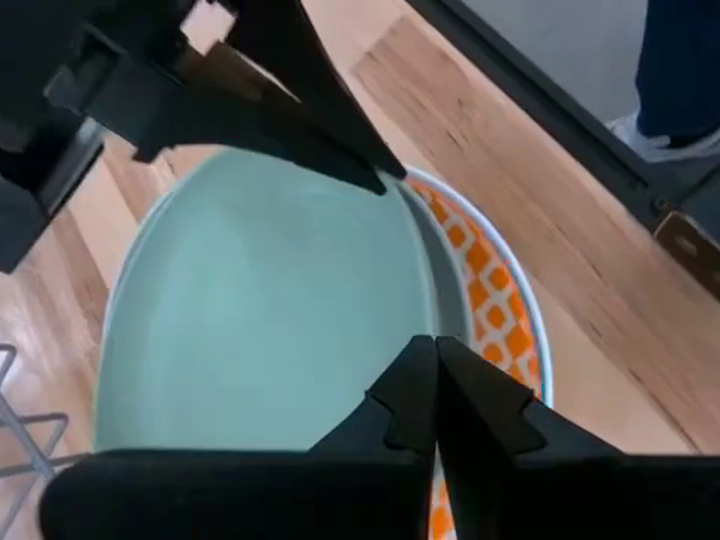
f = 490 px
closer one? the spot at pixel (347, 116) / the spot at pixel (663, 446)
spot at pixel (347, 116)
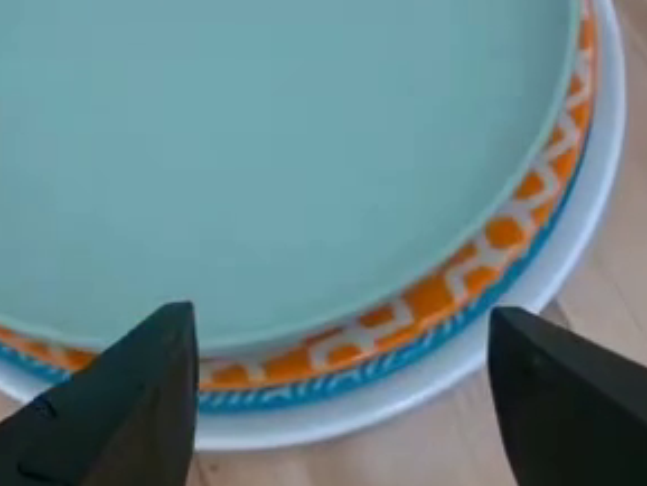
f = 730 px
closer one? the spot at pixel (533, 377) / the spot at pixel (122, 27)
spot at pixel (533, 377)
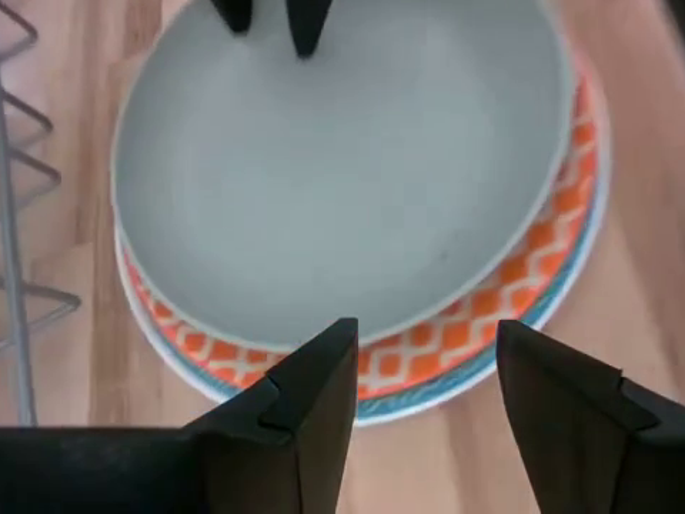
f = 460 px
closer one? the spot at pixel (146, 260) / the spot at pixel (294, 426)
spot at pixel (294, 426)
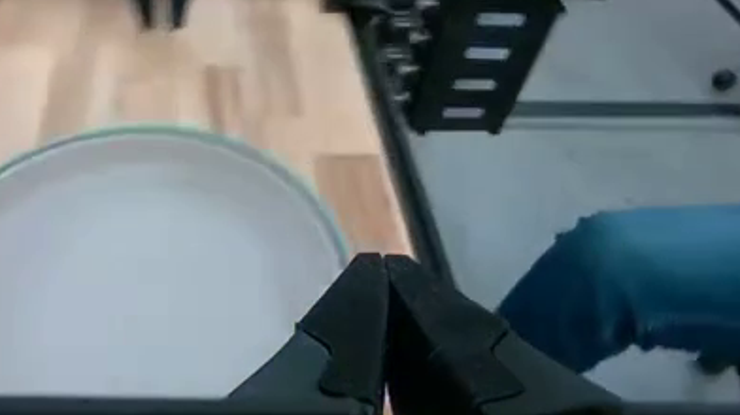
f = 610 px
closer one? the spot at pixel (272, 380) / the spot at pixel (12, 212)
spot at pixel (272, 380)
